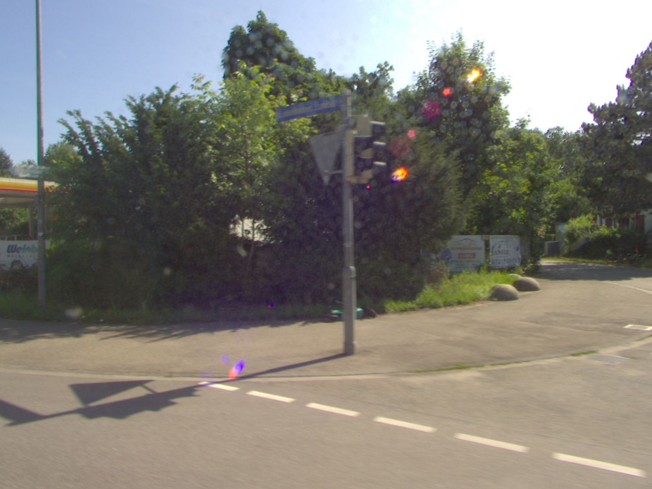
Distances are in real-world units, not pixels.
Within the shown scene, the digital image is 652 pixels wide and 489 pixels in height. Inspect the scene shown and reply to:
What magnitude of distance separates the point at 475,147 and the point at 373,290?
29.7ft

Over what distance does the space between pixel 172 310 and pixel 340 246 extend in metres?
4.13

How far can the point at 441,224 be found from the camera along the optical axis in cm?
1236

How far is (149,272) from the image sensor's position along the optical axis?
10713 mm

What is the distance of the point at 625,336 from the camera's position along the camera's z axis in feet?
25.7

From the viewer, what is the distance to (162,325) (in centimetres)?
904

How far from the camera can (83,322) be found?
9.24 meters

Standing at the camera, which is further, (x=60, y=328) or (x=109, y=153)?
(x=109, y=153)

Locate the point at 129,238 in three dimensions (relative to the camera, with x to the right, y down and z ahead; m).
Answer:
(-4.35, -0.12, 10.57)

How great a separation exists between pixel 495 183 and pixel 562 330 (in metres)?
10.9

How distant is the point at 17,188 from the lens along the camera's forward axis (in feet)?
109

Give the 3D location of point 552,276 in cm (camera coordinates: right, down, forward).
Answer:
(861, 119, 1855)

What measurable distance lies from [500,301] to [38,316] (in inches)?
409

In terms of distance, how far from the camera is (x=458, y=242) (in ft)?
59.3

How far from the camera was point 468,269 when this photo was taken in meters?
18.0

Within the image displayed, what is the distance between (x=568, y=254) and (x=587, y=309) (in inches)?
1050

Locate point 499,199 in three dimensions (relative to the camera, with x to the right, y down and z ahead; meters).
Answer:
(6.94, -1.73, 19.47)

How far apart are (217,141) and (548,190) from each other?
1429 cm

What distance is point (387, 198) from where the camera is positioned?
11.4m

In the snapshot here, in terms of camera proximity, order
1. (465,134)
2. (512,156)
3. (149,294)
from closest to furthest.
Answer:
(149,294) < (465,134) < (512,156)

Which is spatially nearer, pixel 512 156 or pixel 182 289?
pixel 182 289

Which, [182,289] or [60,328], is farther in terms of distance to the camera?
[182,289]

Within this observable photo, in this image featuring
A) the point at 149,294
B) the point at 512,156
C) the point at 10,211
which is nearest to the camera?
the point at 149,294
